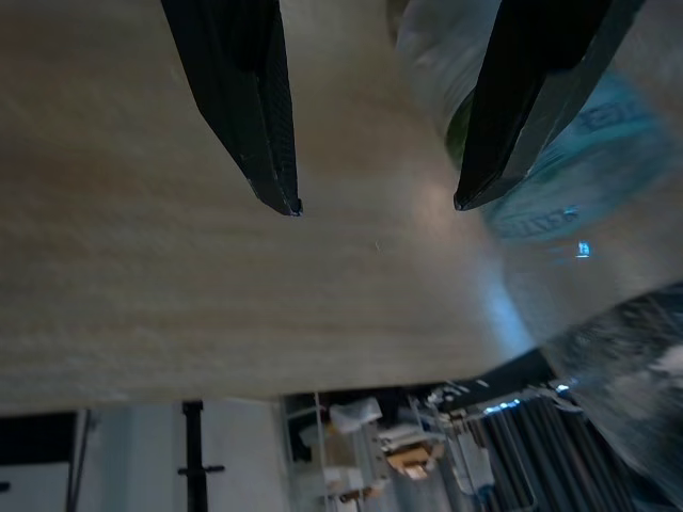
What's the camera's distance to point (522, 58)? 6.9 centimetres
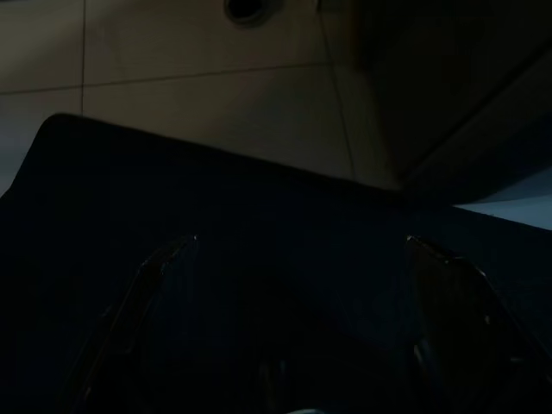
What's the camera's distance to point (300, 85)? 89.2 centimetres
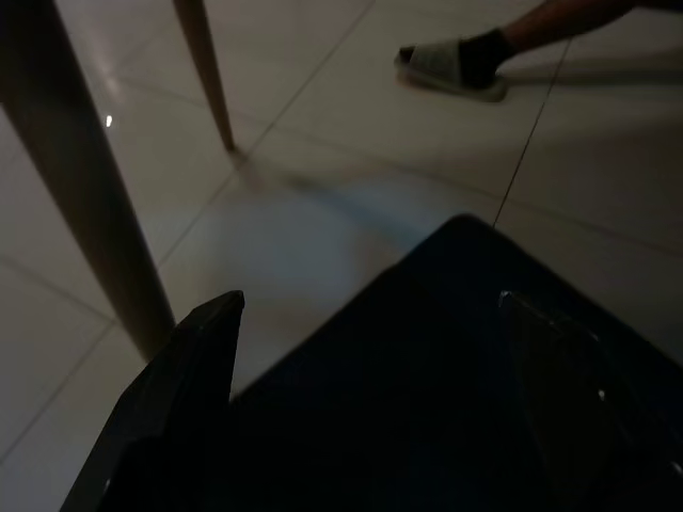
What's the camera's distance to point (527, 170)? 99.8 centimetres
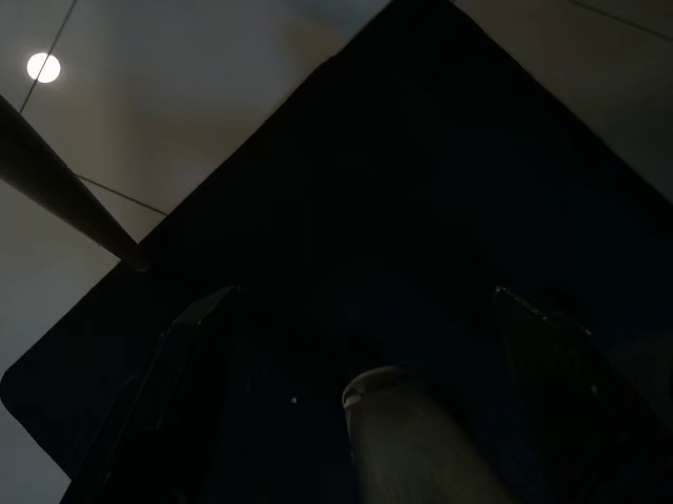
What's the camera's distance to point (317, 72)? 75.2 centimetres
